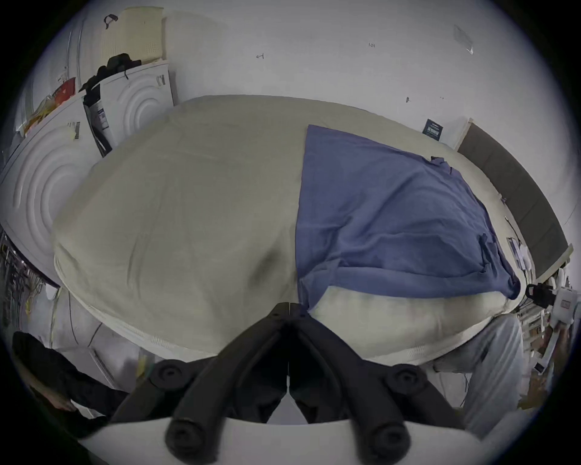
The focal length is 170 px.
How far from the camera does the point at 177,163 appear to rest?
294 millimetres

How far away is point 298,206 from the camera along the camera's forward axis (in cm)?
24.7

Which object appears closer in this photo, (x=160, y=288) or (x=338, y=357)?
(x=338, y=357)

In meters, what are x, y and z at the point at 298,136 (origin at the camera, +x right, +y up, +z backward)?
(0.019, 0.244, -0.390)

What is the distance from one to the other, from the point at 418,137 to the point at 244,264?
107.6cm

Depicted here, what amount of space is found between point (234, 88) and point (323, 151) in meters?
1.008

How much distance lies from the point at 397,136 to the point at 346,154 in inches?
16.94

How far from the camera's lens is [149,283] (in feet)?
0.534

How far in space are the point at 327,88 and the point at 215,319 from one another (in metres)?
1.227

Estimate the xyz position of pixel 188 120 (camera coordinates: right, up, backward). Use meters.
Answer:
(-0.381, 0.418, -0.470)

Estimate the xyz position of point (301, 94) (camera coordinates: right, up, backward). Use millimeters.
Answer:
(64, 877, -857)

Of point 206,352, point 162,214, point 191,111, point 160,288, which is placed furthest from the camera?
point 191,111

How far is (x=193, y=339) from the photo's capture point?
13.9 centimetres

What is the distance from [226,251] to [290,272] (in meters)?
0.081

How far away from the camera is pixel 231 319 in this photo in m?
0.159

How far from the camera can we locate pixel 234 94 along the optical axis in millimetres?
855

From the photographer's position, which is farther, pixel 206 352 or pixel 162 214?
pixel 162 214

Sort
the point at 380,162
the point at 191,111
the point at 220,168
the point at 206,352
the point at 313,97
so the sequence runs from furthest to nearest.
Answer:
the point at 313,97
the point at 191,111
the point at 380,162
the point at 220,168
the point at 206,352

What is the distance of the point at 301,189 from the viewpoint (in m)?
0.267

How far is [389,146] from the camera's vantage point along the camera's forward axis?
0.434 m

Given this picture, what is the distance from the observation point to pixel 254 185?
0.266 metres

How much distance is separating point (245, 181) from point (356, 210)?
0.184 m

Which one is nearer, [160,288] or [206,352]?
[206,352]
